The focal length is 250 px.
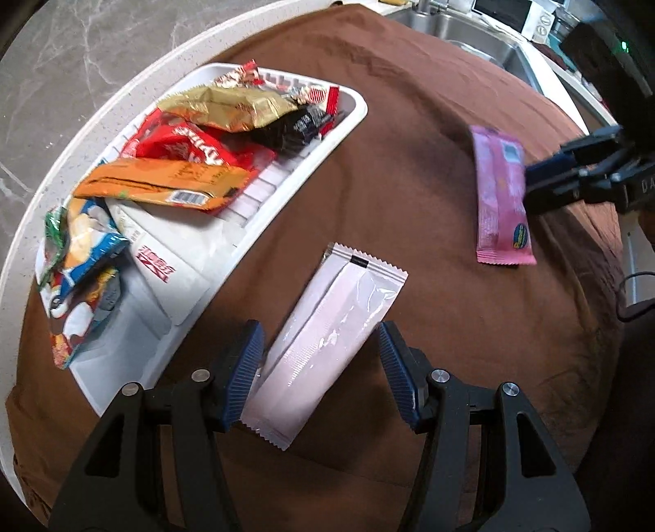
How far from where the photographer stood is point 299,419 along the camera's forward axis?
102mm

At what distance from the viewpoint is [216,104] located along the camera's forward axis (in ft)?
0.39

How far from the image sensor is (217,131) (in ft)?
0.42

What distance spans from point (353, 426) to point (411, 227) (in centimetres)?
11.6

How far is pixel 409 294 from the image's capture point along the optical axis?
0.433ft

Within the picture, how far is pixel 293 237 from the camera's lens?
144mm

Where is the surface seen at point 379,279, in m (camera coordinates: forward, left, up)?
(0.121, -0.028, -0.006)

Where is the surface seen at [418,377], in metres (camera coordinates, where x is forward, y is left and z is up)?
(0.072, -0.031, -0.036)

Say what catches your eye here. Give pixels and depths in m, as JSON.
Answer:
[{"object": "pale sachet", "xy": [327, 343], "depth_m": 0.113}, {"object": "brown cloth", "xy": [409, 204], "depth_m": 0.151}, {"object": "white tray", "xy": [352, 110], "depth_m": 0.147}]

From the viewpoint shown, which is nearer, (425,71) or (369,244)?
(369,244)

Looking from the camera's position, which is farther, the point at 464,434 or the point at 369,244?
the point at 369,244

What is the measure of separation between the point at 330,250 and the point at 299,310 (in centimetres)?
3.8

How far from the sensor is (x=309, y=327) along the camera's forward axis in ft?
0.38

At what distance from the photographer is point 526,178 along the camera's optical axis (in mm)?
140

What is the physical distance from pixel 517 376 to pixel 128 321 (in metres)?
0.24

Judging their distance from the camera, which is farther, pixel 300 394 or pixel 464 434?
pixel 300 394

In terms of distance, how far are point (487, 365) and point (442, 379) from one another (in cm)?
7.6

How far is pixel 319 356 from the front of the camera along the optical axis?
0.11 m
